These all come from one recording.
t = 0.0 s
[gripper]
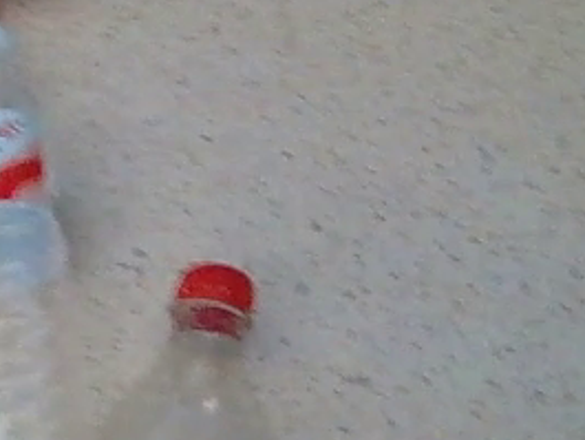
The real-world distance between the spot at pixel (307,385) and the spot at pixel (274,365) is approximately 1.6 centimetres.
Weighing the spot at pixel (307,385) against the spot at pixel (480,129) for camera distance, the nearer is the spot at pixel (307,385).
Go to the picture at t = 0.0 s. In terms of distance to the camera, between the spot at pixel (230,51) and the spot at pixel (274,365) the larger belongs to the spot at pixel (230,51).
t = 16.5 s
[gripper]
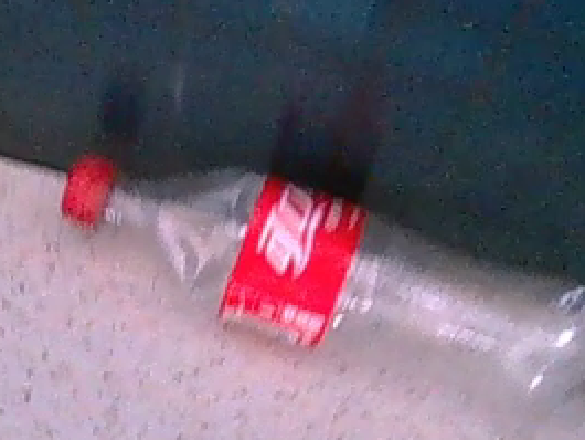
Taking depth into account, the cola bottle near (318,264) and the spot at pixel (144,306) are 9.2 centimetres apart.
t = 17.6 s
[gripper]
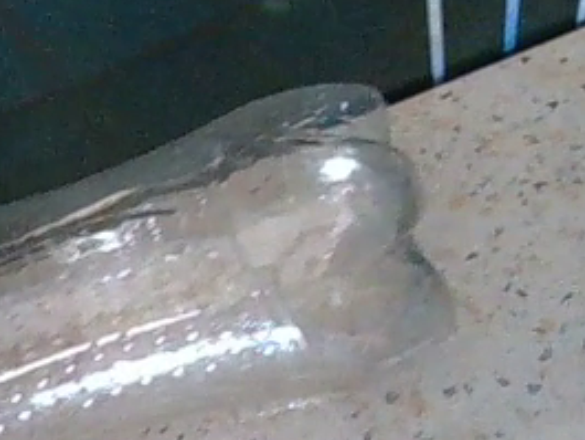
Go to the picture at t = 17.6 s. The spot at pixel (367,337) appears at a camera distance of 16.4 centimetres.
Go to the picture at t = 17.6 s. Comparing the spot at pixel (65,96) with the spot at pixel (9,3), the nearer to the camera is the spot at pixel (9,3).
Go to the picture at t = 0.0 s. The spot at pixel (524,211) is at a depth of 39.5 centimetres.
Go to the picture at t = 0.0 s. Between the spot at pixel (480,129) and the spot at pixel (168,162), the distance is 14.6 centimetres.
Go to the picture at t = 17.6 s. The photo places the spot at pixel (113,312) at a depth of 16.2 centimetres.
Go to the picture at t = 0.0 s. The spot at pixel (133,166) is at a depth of 40.2 centimetres.
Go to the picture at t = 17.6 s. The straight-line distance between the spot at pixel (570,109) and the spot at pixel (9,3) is 13.4 centimetres.
